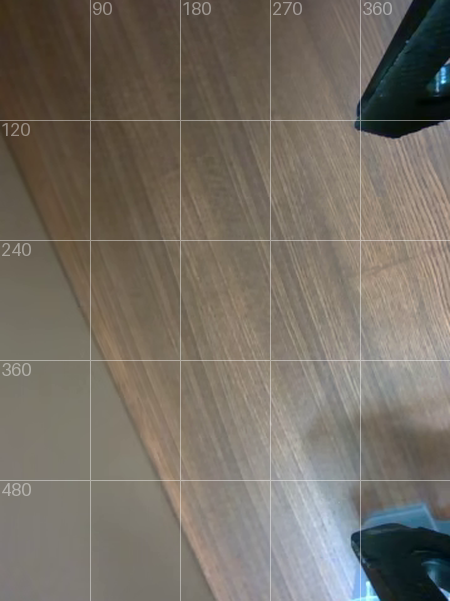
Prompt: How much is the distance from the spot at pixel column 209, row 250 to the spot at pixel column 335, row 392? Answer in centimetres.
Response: approx. 19.0 centimeters

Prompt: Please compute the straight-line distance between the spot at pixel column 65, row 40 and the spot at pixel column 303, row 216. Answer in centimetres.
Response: approx. 31.8 centimeters

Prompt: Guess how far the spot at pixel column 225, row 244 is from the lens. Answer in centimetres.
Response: approx. 41.5 centimeters

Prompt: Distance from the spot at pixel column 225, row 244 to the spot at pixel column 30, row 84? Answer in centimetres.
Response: approx. 28.8 centimeters

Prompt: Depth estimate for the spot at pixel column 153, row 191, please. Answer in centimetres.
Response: approx. 43.2 centimeters

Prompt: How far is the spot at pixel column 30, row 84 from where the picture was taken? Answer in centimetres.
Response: approx. 46.2 centimeters

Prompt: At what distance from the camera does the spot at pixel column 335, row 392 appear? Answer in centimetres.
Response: approx. 39.9 centimeters

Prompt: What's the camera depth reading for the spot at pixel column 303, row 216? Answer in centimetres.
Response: approx. 38.9 centimeters

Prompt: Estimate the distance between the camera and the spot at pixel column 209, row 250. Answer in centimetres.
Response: approx. 42.0 centimeters

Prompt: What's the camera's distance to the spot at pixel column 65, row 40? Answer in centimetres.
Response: approx. 44.2 centimeters

